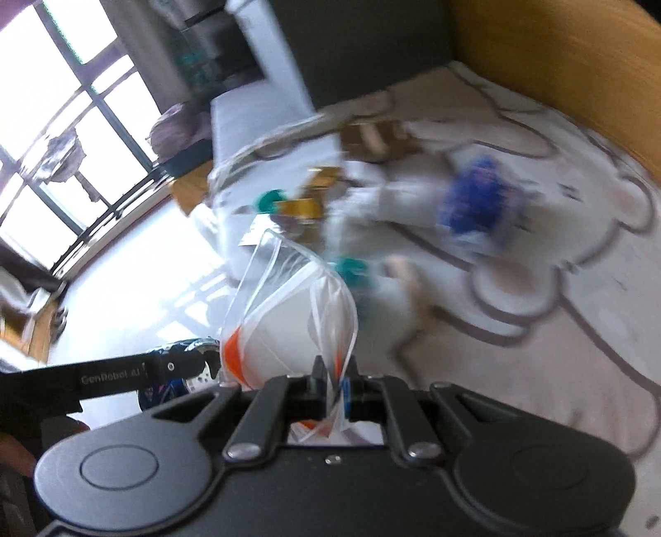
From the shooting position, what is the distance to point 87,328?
1434 mm

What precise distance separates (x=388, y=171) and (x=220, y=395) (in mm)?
401

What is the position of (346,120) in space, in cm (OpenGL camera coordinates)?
(1.6, 31.8, -52.4)

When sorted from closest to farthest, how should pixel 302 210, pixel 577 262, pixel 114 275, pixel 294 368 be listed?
pixel 294 368 < pixel 577 262 < pixel 302 210 < pixel 114 275

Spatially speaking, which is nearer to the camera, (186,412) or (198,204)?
(186,412)

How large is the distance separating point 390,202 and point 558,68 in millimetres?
396

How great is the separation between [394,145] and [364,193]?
125mm

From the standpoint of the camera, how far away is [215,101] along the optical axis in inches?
39.18

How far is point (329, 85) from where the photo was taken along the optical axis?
1.618ft

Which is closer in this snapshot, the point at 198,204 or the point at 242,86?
the point at 242,86

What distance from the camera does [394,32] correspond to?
1.425 ft

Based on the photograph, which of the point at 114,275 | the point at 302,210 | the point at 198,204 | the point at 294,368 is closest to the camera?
the point at 294,368

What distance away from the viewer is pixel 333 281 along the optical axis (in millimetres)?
130

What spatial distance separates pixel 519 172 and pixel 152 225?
6.694 feet

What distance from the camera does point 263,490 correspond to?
44mm

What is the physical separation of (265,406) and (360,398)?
1.21 inches

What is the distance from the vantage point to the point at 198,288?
1.24 metres

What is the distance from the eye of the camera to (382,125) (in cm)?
40.1

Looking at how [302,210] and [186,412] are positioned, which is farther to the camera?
[302,210]

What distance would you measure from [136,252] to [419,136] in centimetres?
184.3

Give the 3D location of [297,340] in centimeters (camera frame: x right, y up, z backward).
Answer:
(-1.7, -2.2, -12.7)

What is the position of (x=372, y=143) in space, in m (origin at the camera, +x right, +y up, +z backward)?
(0.049, 0.204, -0.401)

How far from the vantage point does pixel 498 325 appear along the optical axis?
0.845 ft
